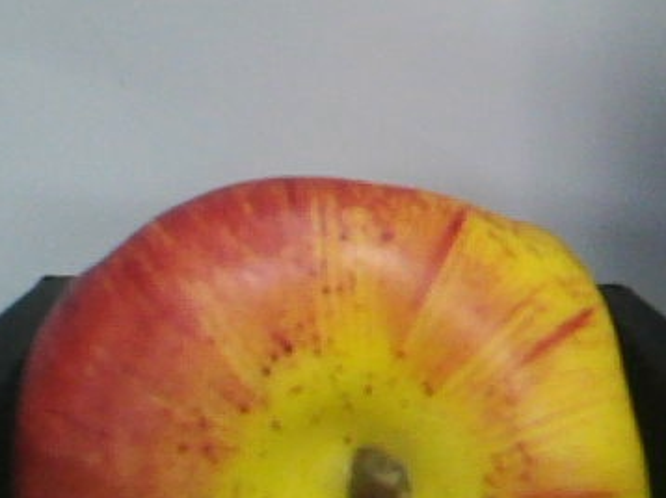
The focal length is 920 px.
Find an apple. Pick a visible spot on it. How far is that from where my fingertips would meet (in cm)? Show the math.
Where the fingertips would meet: at (342, 346), depth ~ 12.0 cm
Apple: at (324, 383), depth ~ 8.8 cm
Ahead = object depth - fingertip depth = 8.8 - 12.0 = -3.2 cm
Right of the fingertips ~ -0.2 cm
Down from the fingertips ~ -0.4 cm
Straight-line distance = sqrt(ahead**2 + right**2 + down**2) = sqrt((-3.2)**2 + (-0.2)**2 + (-0.4)**2) = 3.2 cm
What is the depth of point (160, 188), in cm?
16.1
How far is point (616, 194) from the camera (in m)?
0.149
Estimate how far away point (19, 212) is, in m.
0.167
